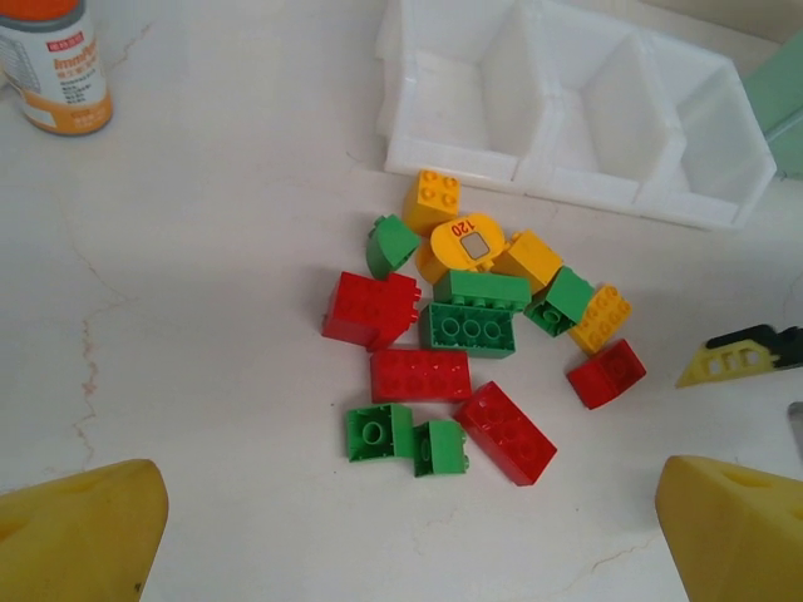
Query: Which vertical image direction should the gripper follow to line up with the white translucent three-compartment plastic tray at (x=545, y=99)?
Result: up
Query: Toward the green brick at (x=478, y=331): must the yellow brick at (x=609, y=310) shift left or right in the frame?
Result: left
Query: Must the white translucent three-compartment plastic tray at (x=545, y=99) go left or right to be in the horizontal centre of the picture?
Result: left
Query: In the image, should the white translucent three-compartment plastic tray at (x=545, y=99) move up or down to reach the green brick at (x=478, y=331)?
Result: down
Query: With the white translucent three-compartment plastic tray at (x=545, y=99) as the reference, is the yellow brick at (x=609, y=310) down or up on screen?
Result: down
